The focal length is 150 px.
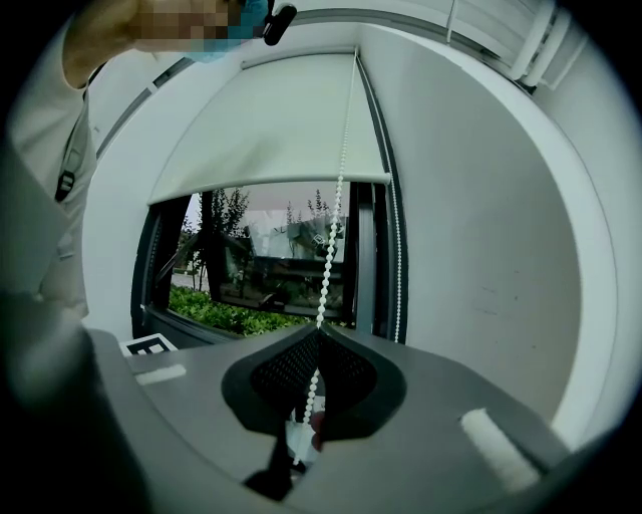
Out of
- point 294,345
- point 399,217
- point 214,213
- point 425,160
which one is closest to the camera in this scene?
point 294,345

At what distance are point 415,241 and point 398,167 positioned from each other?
0.566 ft

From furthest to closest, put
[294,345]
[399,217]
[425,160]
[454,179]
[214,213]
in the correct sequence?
[214,213], [399,217], [425,160], [454,179], [294,345]

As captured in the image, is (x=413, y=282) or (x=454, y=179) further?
(x=413, y=282)

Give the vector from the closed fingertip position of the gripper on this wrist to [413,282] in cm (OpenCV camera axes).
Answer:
(15.4, -0.7, 11.1)

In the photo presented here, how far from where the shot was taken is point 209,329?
0.302 metres

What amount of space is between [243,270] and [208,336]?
1.212ft

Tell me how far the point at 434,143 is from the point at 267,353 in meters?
0.277

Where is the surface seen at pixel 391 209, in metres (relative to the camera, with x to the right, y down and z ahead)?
(0.131, -0.082, 0.262)

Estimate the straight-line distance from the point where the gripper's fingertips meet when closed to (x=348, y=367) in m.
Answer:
0.042

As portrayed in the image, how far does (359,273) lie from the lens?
0.928ft

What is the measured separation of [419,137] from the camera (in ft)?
0.594

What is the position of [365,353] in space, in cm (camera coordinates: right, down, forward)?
(2.2, 4.9, 6.5)

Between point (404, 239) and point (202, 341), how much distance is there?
506 millimetres

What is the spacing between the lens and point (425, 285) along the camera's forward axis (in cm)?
18.5

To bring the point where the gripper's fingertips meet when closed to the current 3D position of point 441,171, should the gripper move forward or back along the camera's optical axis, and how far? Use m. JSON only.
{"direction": "forward", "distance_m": 0.038}

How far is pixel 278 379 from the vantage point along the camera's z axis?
0.210 feet

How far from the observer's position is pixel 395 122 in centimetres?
26.1

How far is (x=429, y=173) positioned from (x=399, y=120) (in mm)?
184

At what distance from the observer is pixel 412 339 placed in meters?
0.194

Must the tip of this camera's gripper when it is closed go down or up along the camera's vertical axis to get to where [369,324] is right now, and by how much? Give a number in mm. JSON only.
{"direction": "down", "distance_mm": 79}

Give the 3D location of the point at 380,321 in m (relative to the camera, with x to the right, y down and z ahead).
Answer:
(0.108, 0.124, 0.252)

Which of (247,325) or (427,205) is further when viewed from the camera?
(247,325)

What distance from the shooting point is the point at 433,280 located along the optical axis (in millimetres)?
167

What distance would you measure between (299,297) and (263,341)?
0.578 m

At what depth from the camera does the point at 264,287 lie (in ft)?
2.072
